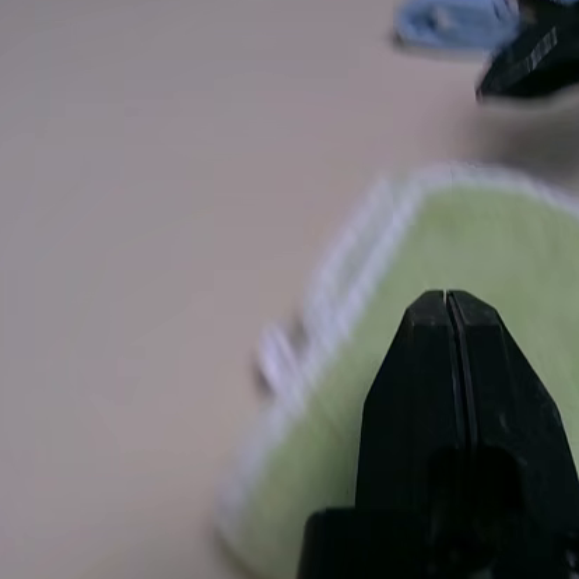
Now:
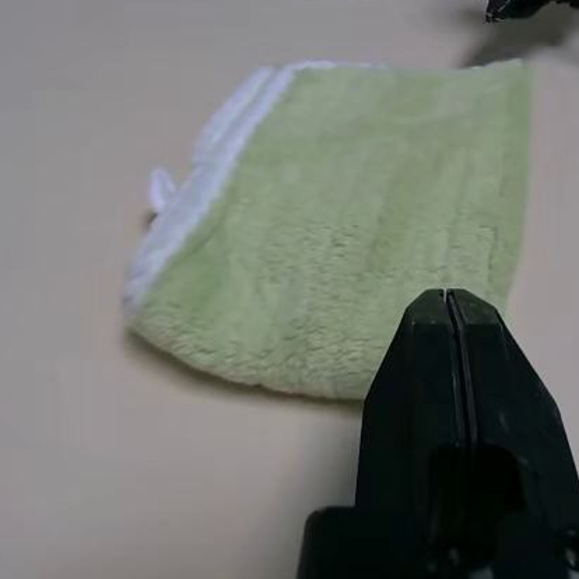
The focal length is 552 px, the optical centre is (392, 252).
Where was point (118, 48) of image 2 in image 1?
[234, 121]
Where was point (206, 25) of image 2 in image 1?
[321, 96]
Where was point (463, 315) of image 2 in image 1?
on the gripper
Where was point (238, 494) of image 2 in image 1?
out of view
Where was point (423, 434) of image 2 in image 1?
on the gripper
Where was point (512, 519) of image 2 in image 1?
on the gripper
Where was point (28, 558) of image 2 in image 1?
out of view
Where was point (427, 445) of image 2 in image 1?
on the gripper
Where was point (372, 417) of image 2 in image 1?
on the gripper
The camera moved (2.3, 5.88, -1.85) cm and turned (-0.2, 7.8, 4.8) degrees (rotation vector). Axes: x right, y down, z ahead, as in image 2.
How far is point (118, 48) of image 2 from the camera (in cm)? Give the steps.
Match in image 1: (234, 121)
Lens distortion: small
Without the rotation = (234, 121) rotated by (0.2, -7.8, -4.8) degrees = (137, 130)
Disparity in y = 130 - 48 = 82 px
Pixels from centre = 130 - 252 = -122 px
Depth = (focal length * move down - pixels from centre * move ahead) / disparity = (552 * 5.88 - (-122) * (-1.85)) / 82 = (3245.76 - 225.7) / 82 = 3020.06 / 82 = 36.8 cm
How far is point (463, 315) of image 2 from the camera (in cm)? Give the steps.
Match in image 1: it moves with the camera, so can't triangulate
Depth ~ 10.2 cm
